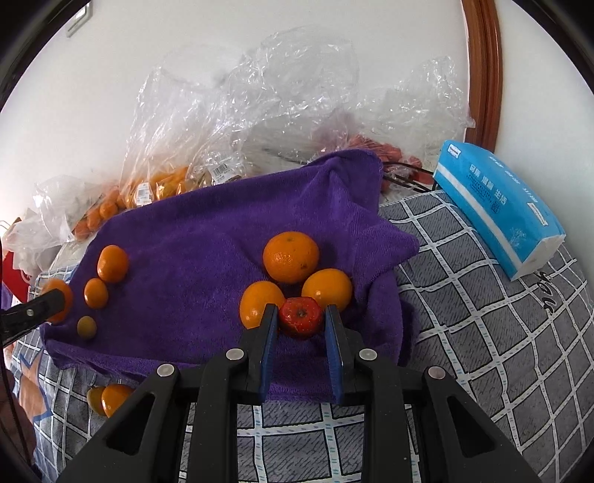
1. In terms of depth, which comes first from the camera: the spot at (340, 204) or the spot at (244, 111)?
The spot at (340, 204)
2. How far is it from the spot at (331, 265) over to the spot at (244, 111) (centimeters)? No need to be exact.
About 21cm
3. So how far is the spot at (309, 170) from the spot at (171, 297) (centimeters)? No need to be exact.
About 19cm
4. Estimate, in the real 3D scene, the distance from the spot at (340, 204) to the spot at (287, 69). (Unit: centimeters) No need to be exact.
About 16cm
